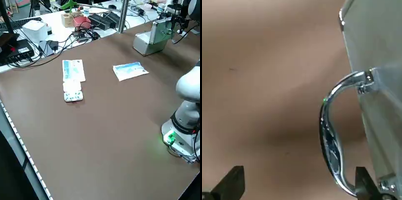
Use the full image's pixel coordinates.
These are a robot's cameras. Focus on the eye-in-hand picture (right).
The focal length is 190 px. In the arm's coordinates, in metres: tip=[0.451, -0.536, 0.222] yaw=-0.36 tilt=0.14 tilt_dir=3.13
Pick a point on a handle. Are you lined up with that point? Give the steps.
Handle: pixel (330, 139)
Where the gripper would land: (324, 114)
Gap right in the picture: about 0.023 m
Gap up in the picture: about 0.019 m (as if seen from straight overhead; perspective puts the point's pixel below the landing spot)
Picture right, in the arm's axes = (cos(yaw), sin(yaw)) = (cos(-0.36), sin(-0.36)) = (0.936, -0.352)
Picture up, in the arm's axes = (-sin(yaw), cos(yaw)) = (0.352, 0.936)
Move = gap right * picture right + gap up * picture up = 0.023 * (0.936, -0.352) + 0.019 * (0.352, 0.936) = (0.028, 0.010) m
New position = tip + move = (0.451, -0.536) + (0.028, 0.010) = (0.479, -0.526) m
Length of the move = sqrt(0.028^2 + 0.010^2) = 0.030 m
Lined up (within 0.02 m)? 0.030 >= 0.02, so no
